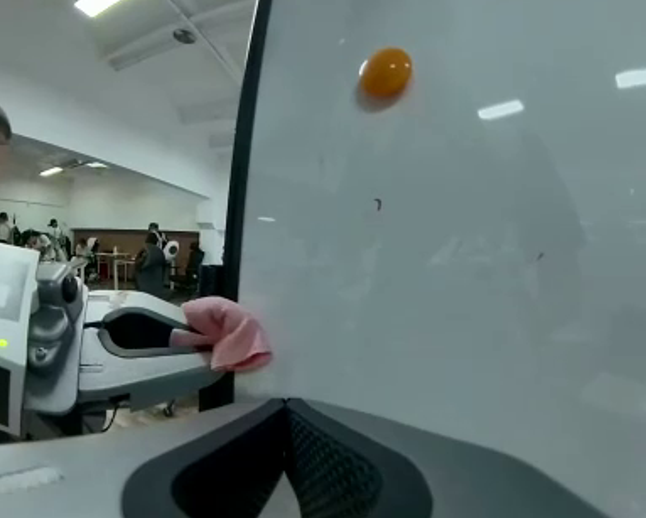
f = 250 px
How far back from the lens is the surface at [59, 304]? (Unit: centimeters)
9.1

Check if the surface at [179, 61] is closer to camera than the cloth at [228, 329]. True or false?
false

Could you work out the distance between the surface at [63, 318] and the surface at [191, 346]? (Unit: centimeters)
7.6

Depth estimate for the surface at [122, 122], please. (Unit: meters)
2.571

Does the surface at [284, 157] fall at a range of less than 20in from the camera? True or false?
true

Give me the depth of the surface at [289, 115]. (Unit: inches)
7.0

